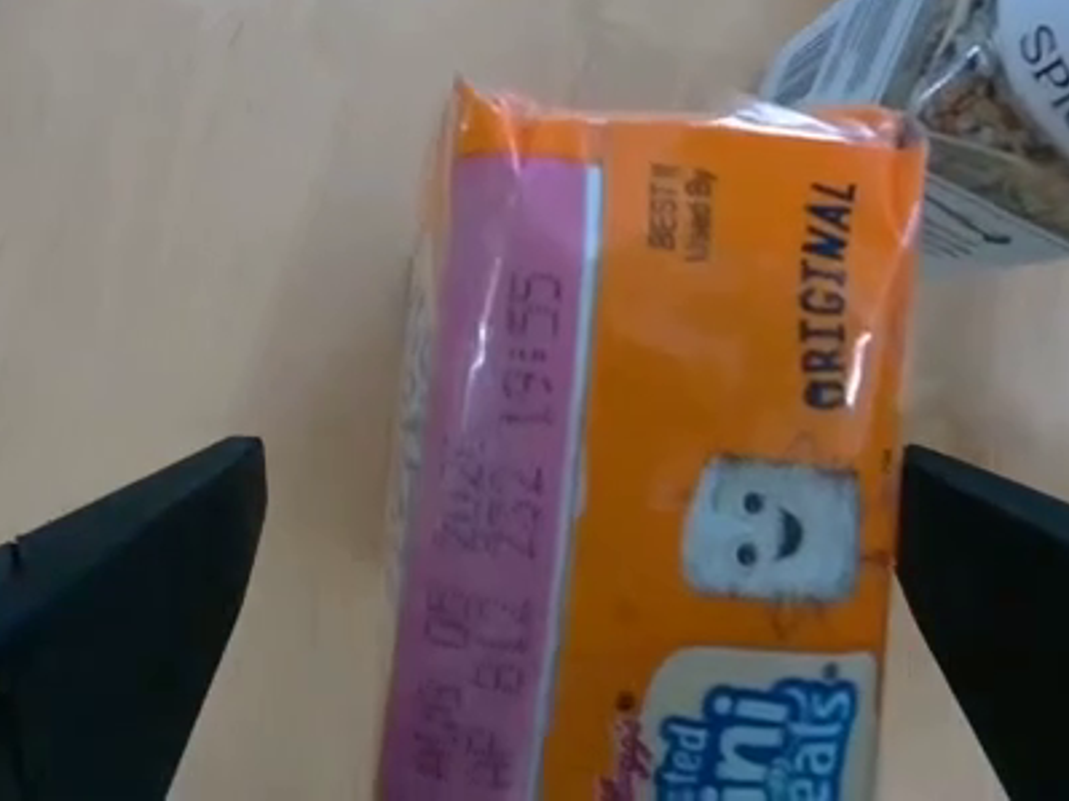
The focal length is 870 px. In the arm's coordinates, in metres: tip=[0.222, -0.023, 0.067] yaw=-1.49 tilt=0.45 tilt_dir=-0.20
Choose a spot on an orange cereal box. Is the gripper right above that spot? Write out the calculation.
Orange cereal box: pixel (644, 504)
Going straight down, the gripper lands at: (567, 478)
Offset right in the picture ~ -0.005 m (measured parallel to the ground, though from here the point appears right of the landing spot)
Offset up in the picture ~ 0.002 m
Picture right, in the arm's axes = (cos(yaw), sin(yaw)) = (cos(-1.49), sin(-1.49)) = (0.081, -0.997)
Picture up, in the arm's axes = (-sin(yaw), cos(yaw)) = (0.997, 0.081)
Move = offset right * picture right + offset up * picture up = -0.005 * (0.081, -0.997) + 0.002 * (0.997, 0.081) = (0.002, 0.005) m
New position = tip + move = (0.222, -0.023) + (0.002, 0.005) = (0.224, -0.018) m
Distance to move = sqrt(0.002**2 + 0.005**2) = 0.005 m
Lined up (within 0.02 m)? 0.005 < 0.02, so yes
